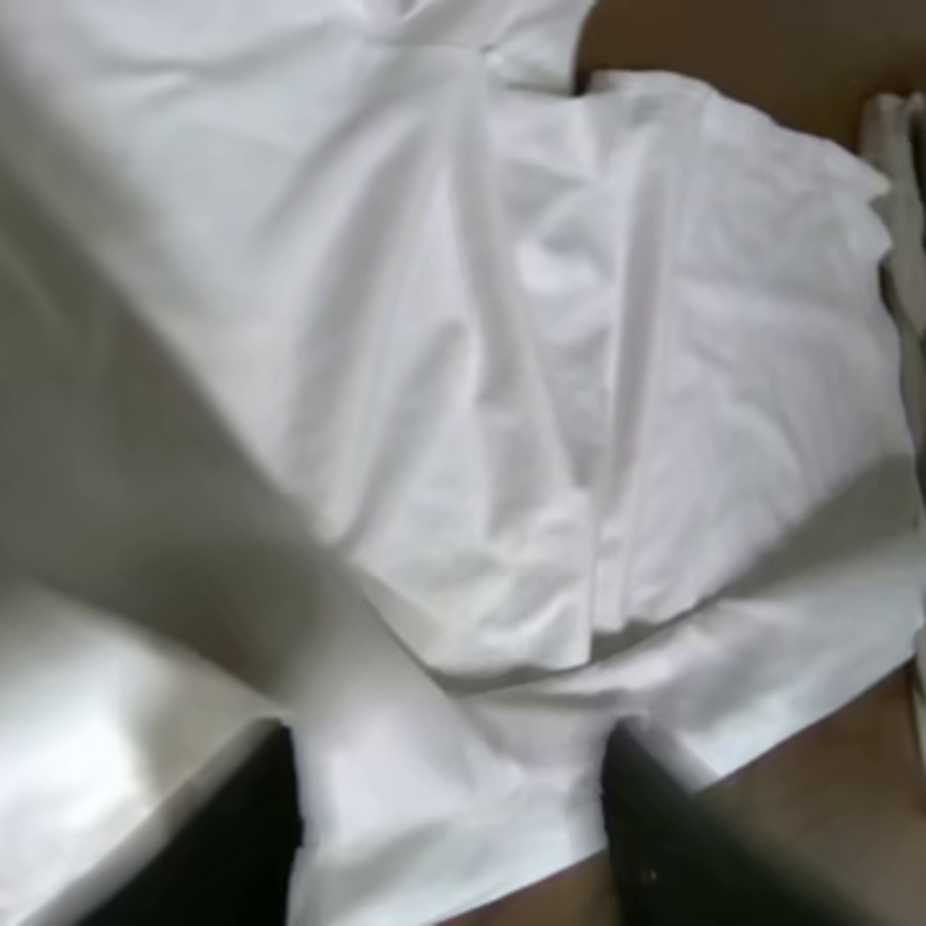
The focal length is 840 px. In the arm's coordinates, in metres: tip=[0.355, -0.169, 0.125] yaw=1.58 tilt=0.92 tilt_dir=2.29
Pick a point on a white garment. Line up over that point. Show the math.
White garment: pixel (173, 279)
Spot straight below the gripper: (45, 646)
Gap right in the picture ≈ 0.028 m
Gap up in the picture ≈ 0.091 m
Picture right, in the arm's axes = (cos(yaw), sin(yaw)) = (cos(1.58), sin(1.58)) = (-0.009, 1.000)
Picture up, in the arm's axes = (-sin(yaw), cos(yaw)) = (-1.000, -0.009)
Move = gap right × picture right + gap up × picture up = 0.028 × (-0.009, 1.000) + 0.091 × (-1.000, -0.009) = (-0.091, 0.027) m
Target = tip + move = (0.355, -0.169) + (-0.091, 0.027) = (0.264, -0.142) m
Length of the move = √((-0.091)² + 0.027²) = 0.095 m
Already lined up (within 0.02 m)? 0.095 ≥ 0.02, so no
